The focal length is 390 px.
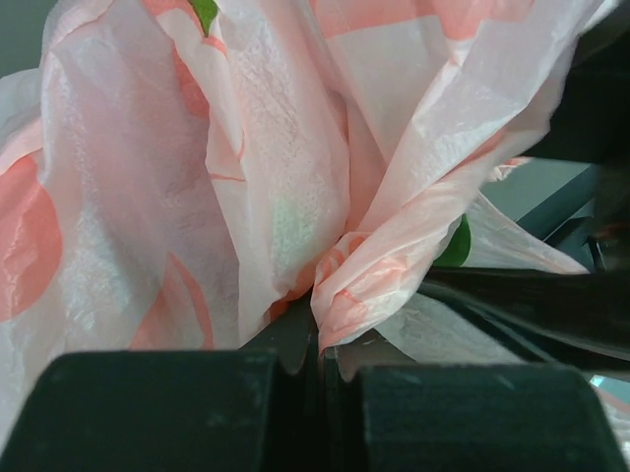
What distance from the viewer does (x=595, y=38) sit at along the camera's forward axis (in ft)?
0.430

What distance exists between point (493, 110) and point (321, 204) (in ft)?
0.208

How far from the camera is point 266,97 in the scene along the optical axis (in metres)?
0.139

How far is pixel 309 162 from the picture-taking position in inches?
5.44

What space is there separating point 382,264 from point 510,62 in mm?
78

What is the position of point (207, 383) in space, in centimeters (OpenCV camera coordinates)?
(-1.0, 1.3, 3.3)

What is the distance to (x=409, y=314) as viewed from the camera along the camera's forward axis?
240 millimetres

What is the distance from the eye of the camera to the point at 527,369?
0.109 feet

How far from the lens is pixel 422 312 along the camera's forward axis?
24.2cm

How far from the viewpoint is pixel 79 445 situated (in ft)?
0.098

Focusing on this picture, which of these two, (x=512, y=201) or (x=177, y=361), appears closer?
(x=177, y=361)

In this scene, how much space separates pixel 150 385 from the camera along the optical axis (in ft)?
0.108

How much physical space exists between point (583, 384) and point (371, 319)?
68 millimetres

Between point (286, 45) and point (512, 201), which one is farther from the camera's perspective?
point (512, 201)

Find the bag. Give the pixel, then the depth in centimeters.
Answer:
[294,167], 13.7 centimeters

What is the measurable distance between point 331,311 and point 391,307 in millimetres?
16

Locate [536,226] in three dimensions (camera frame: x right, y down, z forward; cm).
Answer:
(18.2, -0.8, 32.0)

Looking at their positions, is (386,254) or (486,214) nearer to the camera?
(386,254)
